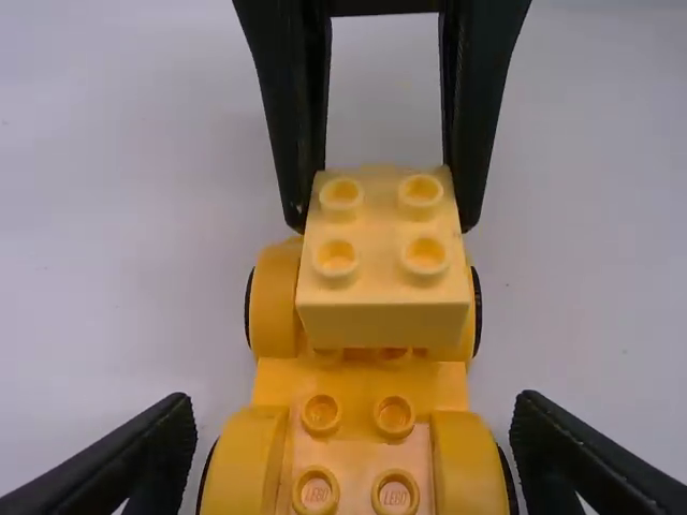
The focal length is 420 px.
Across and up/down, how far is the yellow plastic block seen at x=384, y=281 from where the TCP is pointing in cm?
Right: 1 centimetre, then up: 3 centimetres.
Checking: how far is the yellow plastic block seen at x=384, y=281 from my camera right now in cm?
About 8 centimetres.
